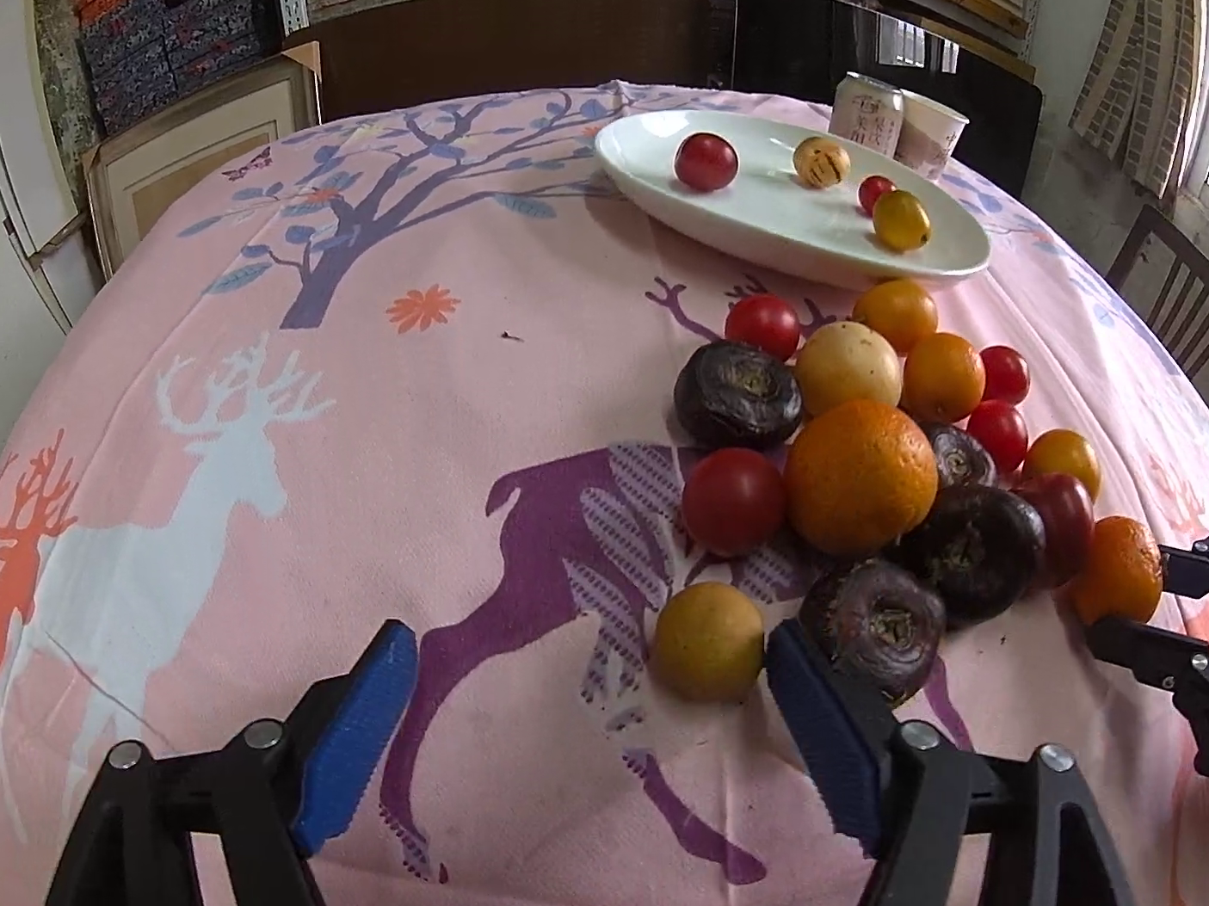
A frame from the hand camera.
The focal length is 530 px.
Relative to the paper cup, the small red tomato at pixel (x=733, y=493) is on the left in the image.
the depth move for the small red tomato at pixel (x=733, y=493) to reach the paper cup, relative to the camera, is farther
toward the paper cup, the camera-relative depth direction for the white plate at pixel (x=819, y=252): farther
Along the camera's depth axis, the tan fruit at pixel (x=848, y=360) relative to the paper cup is closer.
